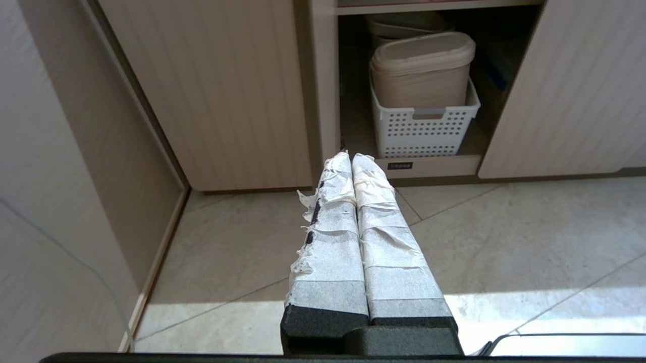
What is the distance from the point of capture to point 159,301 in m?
0.801

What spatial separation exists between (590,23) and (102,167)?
3.329ft

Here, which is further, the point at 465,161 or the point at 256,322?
the point at 465,161

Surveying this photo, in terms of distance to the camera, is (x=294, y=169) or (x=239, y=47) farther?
(x=294, y=169)

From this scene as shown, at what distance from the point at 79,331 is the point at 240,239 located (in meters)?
0.406

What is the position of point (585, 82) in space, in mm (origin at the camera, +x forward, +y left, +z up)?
(731, -593, 237)

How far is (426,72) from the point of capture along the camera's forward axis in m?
0.775

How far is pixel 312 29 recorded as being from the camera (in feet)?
2.119

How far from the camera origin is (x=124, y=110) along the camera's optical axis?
2.435ft

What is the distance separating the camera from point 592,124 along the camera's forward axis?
816 mm

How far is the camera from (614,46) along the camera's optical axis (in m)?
0.672

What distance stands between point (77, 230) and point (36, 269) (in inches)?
3.91

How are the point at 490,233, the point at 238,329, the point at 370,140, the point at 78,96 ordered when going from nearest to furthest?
the point at 78,96
the point at 238,329
the point at 490,233
the point at 370,140

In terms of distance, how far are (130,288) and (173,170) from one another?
1.174ft

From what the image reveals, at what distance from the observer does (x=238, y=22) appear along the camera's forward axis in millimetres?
633

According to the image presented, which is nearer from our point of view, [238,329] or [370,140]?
[238,329]

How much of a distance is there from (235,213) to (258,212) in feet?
0.224

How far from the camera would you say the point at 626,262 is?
794 millimetres

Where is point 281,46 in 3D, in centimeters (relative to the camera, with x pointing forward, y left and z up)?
(67.0, 8.4, 28.8)

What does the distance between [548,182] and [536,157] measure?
150 mm

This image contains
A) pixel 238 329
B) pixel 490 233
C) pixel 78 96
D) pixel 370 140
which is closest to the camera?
pixel 78 96

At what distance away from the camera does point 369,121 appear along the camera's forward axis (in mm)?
1049

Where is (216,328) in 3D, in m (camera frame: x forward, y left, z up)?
(0.750, 0.243, -0.325)
